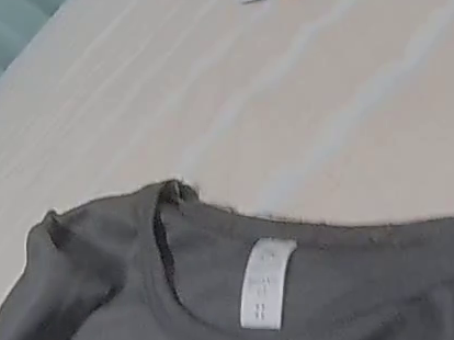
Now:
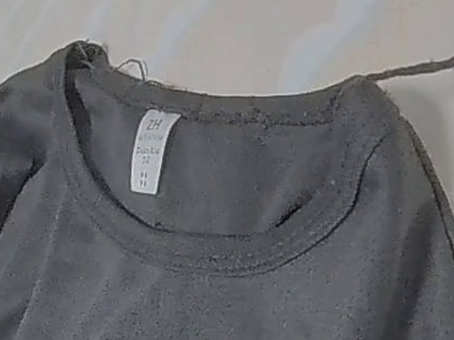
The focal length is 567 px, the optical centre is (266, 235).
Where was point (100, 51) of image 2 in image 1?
[193, 191]
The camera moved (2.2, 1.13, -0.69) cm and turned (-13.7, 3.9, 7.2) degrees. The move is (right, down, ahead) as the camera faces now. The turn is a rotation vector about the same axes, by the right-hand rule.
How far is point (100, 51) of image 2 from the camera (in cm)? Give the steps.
In image 1: (193, 191)
Lens distortion: too large to triangulate
Estimated depth: about 26.3 cm
